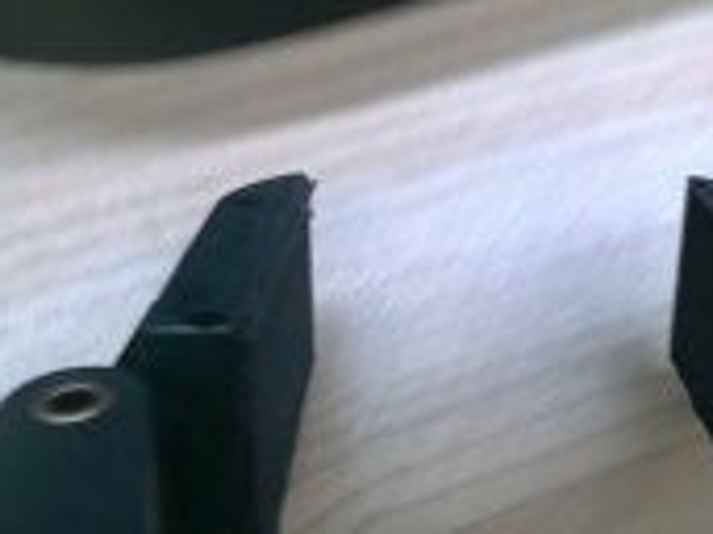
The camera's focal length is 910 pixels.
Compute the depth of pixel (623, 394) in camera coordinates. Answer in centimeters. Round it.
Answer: around 11 cm
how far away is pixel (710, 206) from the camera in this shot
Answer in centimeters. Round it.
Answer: around 9 cm
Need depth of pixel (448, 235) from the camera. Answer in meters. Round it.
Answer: around 0.12 m
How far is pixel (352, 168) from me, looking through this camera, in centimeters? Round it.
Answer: around 12 cm
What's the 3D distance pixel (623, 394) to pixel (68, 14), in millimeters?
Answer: around 86 mm
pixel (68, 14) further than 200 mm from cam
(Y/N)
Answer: N
